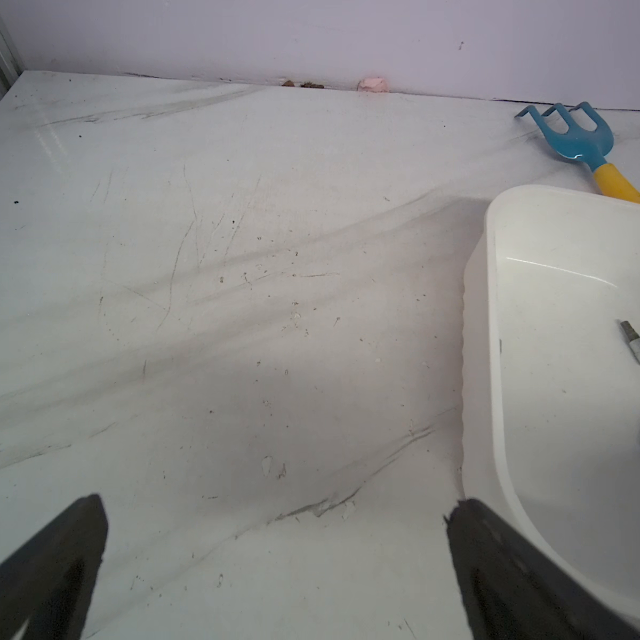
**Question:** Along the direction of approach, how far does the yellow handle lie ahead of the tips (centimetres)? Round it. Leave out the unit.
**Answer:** 29

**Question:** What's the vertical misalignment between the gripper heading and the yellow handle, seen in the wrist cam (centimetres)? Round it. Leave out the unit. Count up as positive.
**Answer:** 4

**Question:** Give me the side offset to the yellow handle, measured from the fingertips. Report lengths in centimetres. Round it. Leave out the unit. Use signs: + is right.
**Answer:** 31

